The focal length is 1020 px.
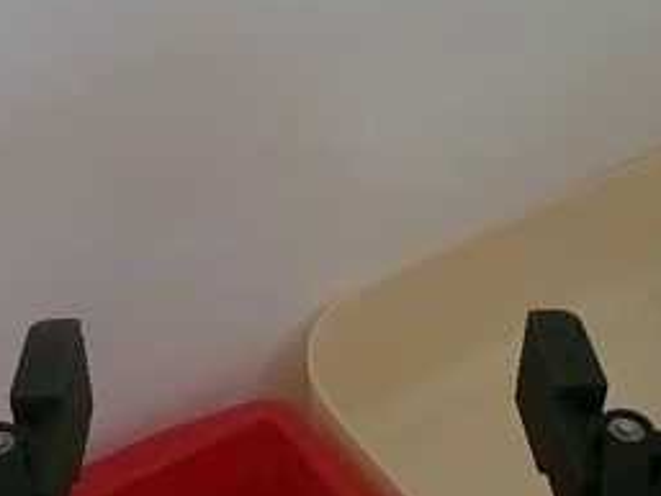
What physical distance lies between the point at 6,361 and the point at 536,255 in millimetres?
288

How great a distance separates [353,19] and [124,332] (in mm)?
137

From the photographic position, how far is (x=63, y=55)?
28.4cm

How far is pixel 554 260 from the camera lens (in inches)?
21.13

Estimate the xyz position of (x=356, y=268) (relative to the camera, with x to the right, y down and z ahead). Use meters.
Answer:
(0.011, 0.009, 0.435)

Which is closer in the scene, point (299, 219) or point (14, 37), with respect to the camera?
point (14, 37)

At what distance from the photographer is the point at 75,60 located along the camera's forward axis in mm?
287

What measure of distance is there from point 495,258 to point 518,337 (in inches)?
2.60

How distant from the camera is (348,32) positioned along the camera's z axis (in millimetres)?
354

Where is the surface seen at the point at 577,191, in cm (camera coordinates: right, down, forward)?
(12.4, -2.8, 52.0)

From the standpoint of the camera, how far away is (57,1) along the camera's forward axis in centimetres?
27.4

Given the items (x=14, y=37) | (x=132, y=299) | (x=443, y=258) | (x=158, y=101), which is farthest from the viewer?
(x=443, y=258)

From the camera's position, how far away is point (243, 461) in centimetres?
39.3

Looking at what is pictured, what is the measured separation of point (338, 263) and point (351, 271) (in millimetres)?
10

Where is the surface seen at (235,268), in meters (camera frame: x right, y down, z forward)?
(-0.036, 0.008, 0.382)

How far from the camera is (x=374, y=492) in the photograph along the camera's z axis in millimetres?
367

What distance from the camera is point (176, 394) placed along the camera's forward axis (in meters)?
0.397

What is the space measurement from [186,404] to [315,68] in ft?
0.479

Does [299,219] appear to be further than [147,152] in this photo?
Yes

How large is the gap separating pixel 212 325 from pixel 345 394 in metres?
0.096

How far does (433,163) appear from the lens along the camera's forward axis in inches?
16.94

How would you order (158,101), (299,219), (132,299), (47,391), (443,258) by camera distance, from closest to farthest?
(47,391), (158,101), (132,299), (299,219), (443,258)
